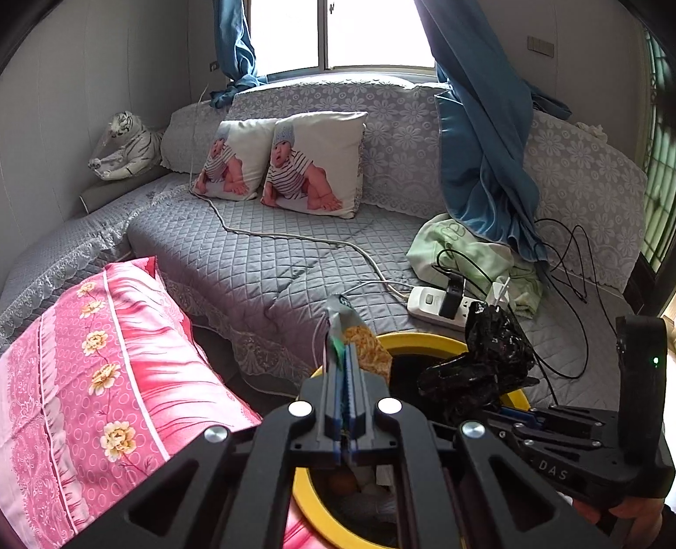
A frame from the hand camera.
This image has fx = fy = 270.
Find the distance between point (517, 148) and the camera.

0.585 metres

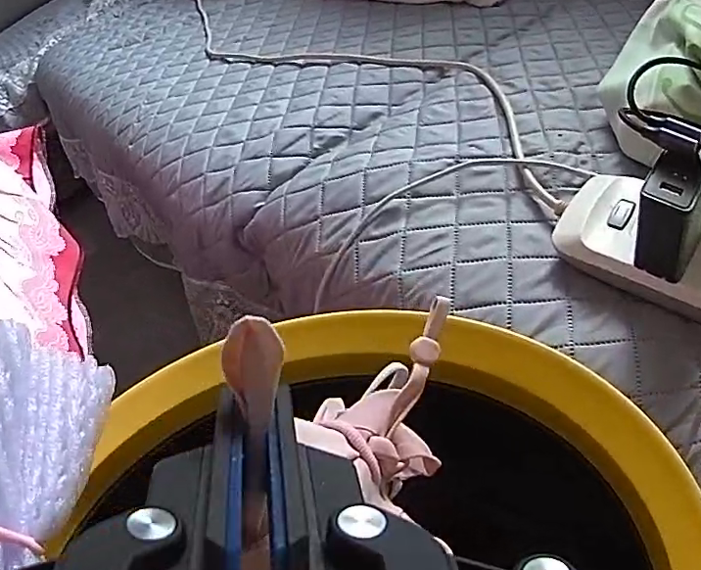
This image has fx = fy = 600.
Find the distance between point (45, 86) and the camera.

1.089 metres

